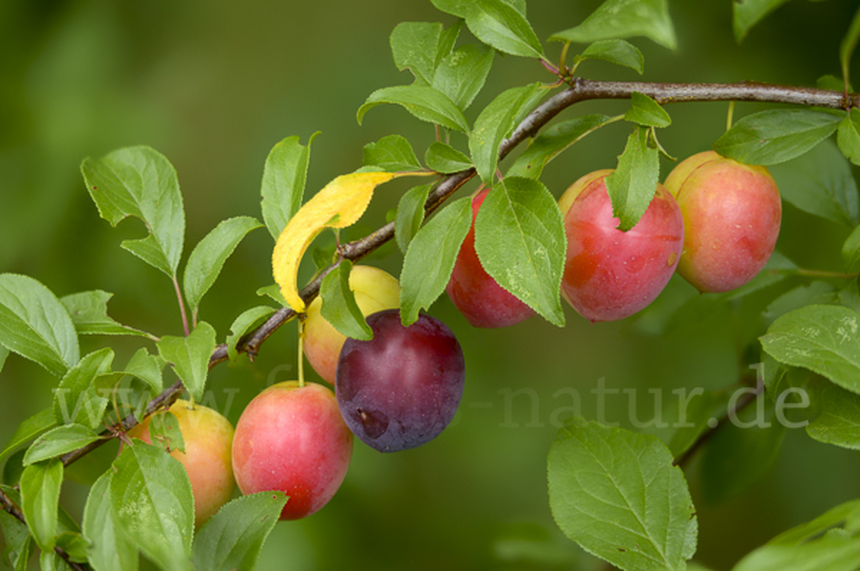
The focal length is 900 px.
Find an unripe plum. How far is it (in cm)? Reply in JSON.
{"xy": [615, 251], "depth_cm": 19.3}
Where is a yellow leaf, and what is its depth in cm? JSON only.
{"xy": [318, 218], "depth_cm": 18.9}
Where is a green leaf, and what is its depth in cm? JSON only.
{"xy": [523, 244], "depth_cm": 16.8}
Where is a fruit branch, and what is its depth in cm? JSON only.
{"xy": [509, 142], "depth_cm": 19.3}
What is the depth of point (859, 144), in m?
0.19
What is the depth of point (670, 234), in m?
0.19
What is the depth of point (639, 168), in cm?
18.0
